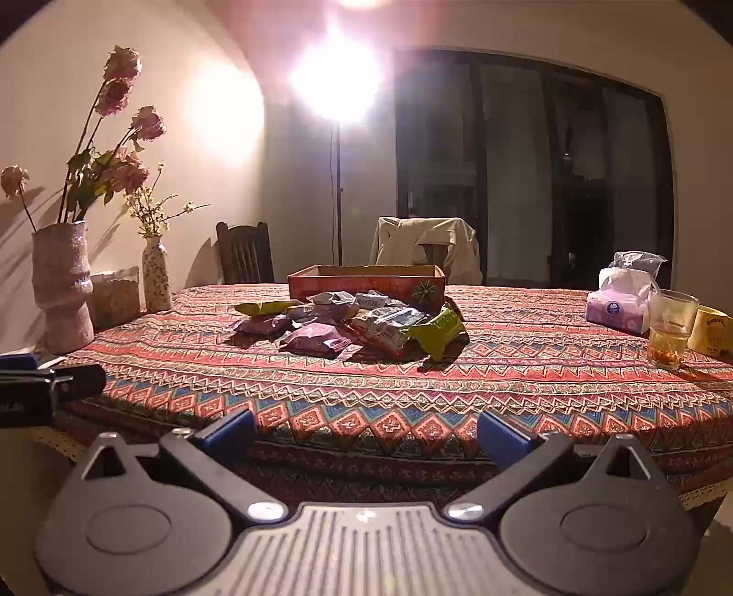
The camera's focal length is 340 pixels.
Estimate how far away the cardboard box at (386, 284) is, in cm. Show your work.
Actual size ≈ 33.3 cm
Edge pixels: (289, 275), (443, 290)
Size in the image = √((443 − 289)² + (290 − 275)²) = 155 px
Depth = focal length × actual size / size in the image = 340 × 33.3 / 155 = 73.0 cm
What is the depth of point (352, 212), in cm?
209.3
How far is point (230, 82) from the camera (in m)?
1.043
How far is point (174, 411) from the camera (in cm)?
29.8
